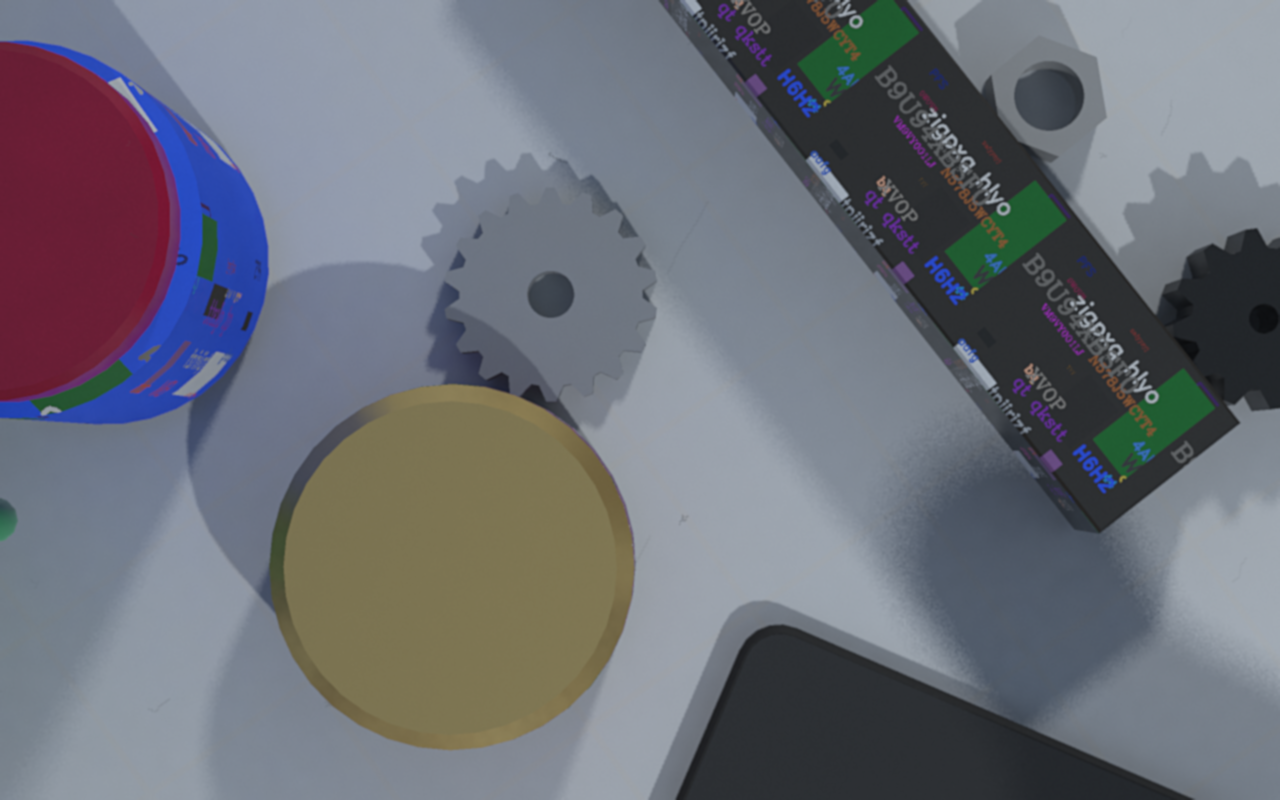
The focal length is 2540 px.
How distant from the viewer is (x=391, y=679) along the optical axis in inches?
23.09

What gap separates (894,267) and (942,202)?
0.061 ft

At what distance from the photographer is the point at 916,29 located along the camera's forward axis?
587 mm

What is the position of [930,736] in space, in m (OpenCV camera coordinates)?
(0.070, 0.081, 0.612)

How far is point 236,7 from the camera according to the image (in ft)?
2.053

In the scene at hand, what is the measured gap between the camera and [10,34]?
0.626 m

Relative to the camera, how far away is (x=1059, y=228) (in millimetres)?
586

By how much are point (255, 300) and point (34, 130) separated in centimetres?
10.5

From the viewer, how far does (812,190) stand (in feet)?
2.015

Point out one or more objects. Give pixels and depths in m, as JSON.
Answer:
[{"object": "gear", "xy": [531, 257], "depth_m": 0.614}]

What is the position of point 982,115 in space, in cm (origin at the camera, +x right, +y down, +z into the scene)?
(7.9, -6.6, 58.6)

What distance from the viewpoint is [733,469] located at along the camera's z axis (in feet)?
2.041

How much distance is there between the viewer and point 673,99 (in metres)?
0.624

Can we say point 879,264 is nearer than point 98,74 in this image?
No

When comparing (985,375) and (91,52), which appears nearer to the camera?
(985,375)

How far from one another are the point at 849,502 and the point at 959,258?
72 mm

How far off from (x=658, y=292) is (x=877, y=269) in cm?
5.4
